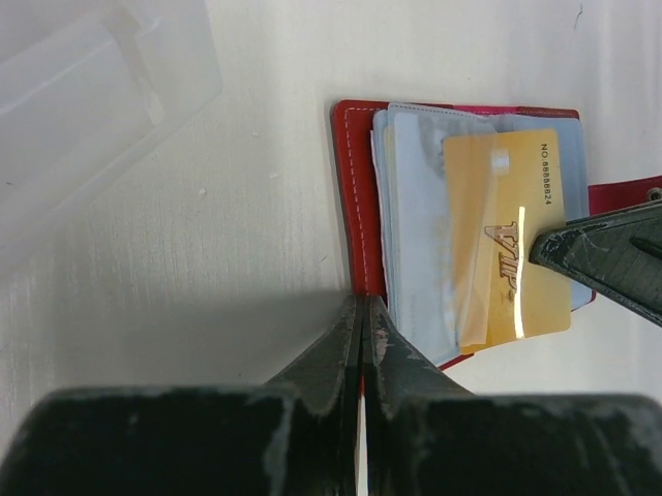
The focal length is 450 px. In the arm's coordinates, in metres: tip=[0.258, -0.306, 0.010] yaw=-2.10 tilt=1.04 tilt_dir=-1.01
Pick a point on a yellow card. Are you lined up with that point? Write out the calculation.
Yellow card: at (500, 165)
Where the gripper would land if lowered straight down: (358, 304)
Offset right in the picture ≈ 0.056 m
Offset up in the picture ≈ 0.050 m
Picture right, in the arm's axes = (cos(yaw), sin(yaw)) = (cos(-2.10), sin(-2.10)) = (-0.505, -0.863)
Picture up, in the arm's axes = (-sin(yaw), cos(yaw)) = (0.863, -0.505)
Move = offset right · picture right + offset up · picture up = 0.056 · (-0.505, -0.863) + 0.050 · (0.863, -0.505) = (0.015, -0.074) m
Goal = tip + move = (0.258, -0.306) + (0.015, -0.074) = (0.273, -0.380) m
Length of the move = √(0.015² + (-0.074)²) = 0.076 m
Lined up (within 0.02 m)? 0.076 ≥ 0.02, so no
